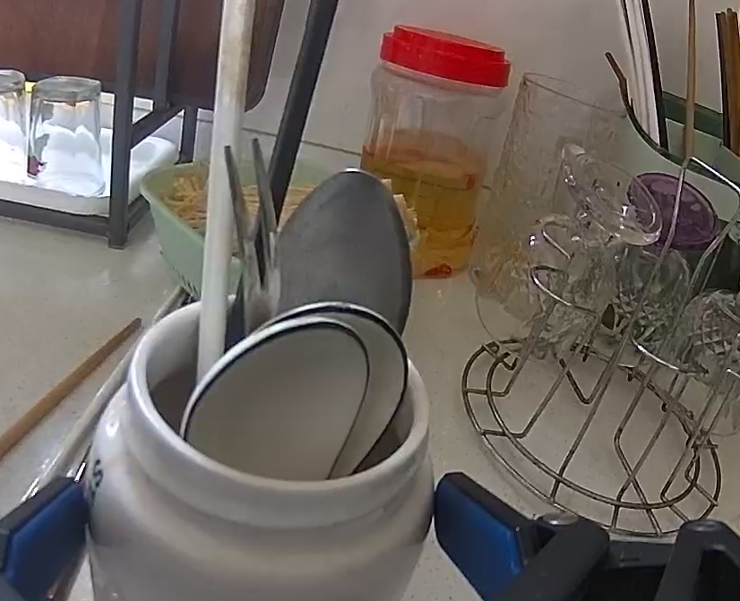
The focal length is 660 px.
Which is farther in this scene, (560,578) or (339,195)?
(339,195)

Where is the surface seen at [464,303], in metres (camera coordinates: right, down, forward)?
(0.067, 0.002, 0.463)

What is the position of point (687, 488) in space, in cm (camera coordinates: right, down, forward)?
(18.0, 10.0, 32.7)

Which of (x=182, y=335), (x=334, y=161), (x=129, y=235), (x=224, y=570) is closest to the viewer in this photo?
(x=224, y=570)

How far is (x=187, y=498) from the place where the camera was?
0.101 meters

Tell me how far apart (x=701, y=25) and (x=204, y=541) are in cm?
53.4

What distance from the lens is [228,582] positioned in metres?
0.101

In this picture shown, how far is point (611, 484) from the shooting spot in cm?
32.8

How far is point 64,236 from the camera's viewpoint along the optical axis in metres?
0.416

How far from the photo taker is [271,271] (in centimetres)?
12.8

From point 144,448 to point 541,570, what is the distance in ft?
0.218

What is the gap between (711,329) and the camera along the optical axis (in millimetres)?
346

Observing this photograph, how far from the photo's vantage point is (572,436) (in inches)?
13.94

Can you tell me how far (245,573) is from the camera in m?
0.101

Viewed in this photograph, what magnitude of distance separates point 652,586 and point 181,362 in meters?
0.099

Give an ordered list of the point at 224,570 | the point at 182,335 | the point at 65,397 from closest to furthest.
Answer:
the point at 224,570 → the point at 182,335 → the point at 65,397

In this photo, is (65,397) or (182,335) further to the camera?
(65,397)

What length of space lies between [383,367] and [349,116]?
0.446 m

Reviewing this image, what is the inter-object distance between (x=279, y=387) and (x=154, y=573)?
0.132 feet

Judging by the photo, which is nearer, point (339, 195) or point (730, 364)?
point (339, 195)

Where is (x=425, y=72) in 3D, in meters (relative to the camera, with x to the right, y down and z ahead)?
(0.041, -0.151, 0.422)

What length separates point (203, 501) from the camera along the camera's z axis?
100 mm
